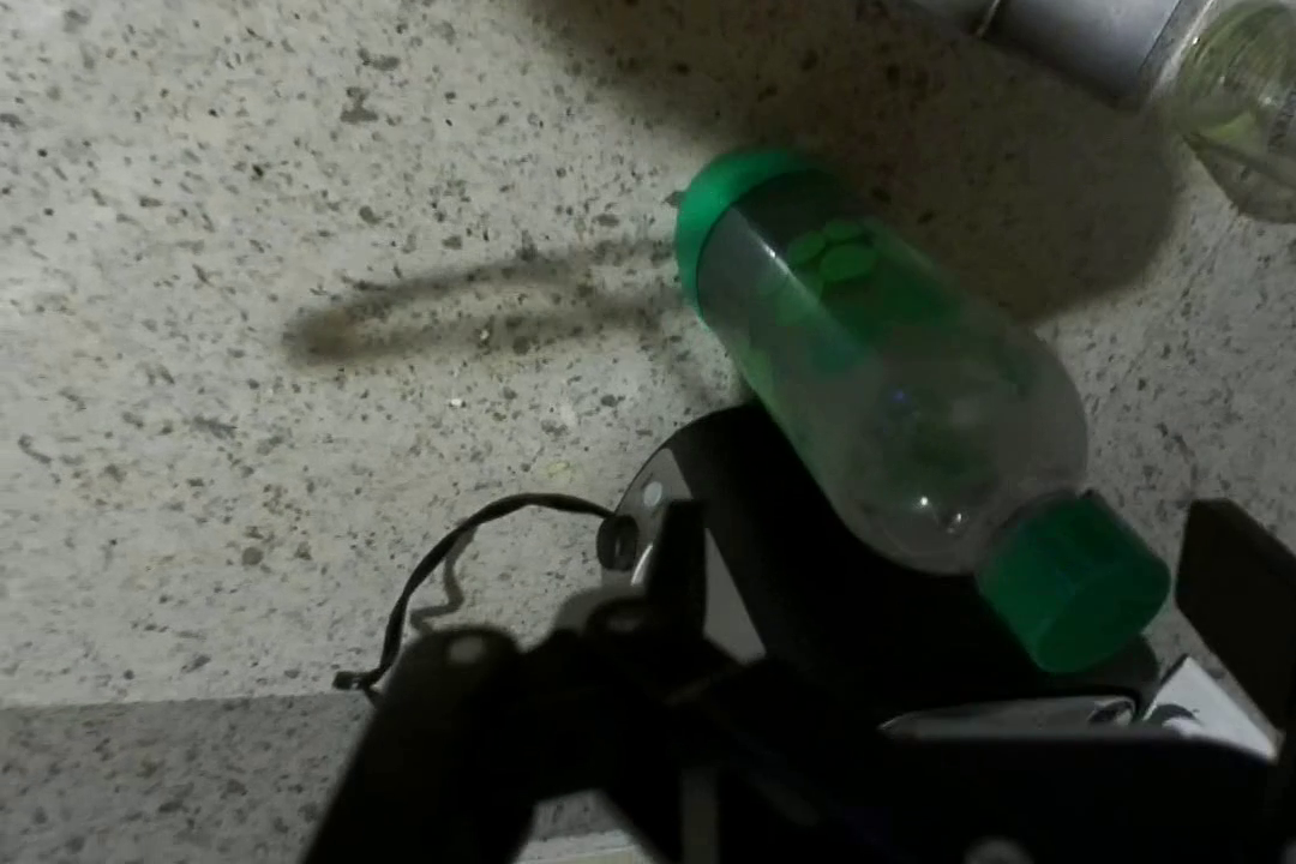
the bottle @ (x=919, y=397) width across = 76 mm.
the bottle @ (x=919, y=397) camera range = 247 mm.
